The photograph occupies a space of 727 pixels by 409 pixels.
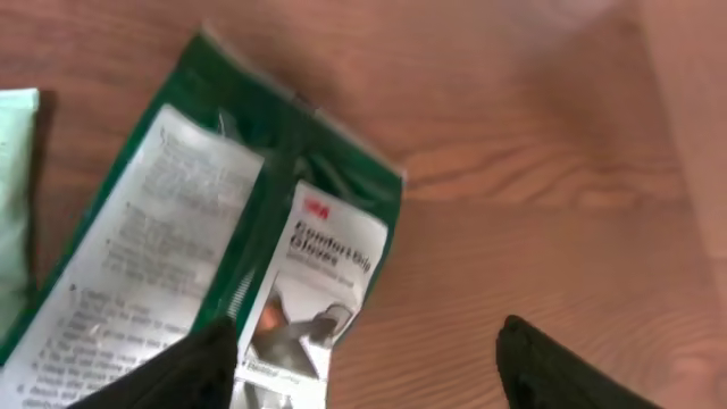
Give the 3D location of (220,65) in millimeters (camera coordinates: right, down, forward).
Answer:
(-80, -77, 202)

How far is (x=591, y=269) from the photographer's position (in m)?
0.337

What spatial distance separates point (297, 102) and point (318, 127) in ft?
0.063

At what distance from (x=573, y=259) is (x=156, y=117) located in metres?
0.334

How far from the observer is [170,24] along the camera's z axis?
0.195 metres

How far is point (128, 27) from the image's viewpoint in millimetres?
184

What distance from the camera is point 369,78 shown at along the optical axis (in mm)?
256

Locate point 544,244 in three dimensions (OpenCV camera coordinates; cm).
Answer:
(15.0, 3.4, 31.1)

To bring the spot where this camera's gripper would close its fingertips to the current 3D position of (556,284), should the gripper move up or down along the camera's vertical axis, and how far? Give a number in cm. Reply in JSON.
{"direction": "down", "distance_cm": 3.3}

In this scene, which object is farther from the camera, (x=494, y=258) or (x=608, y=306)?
(x=608, y=306)

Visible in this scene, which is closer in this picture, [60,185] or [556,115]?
[60,185]

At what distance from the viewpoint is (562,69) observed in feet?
1.303

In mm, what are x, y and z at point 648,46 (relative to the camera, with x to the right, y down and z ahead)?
(421, -238, 547)

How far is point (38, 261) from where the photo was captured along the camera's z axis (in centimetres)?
14.6

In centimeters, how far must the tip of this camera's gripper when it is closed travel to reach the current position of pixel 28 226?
14.7

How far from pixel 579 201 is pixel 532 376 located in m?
0.327

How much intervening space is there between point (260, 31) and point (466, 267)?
0.204 meters

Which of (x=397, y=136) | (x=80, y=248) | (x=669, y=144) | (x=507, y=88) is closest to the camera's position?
(x=80, y=248)

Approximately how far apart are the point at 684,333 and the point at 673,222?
5.26 inches

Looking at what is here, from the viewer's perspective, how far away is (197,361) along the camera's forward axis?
73mm

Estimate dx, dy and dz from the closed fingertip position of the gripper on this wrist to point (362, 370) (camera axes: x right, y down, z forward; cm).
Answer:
(-0.1, 5.8, 10.9)

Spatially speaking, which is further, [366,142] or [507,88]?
[507,88]

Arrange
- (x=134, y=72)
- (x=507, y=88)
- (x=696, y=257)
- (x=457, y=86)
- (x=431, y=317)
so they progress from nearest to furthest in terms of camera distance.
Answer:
(x=134, y=72) < (x=431, y=317) < (x=457, y=86) < (x=507, y=88) < (x=696, y=257)

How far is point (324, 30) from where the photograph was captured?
0.246 m

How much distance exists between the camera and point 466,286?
0.256m

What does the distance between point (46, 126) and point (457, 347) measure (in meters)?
0.249

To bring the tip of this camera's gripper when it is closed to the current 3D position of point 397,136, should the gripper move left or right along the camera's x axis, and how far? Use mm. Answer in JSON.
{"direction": "right", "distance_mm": 22}
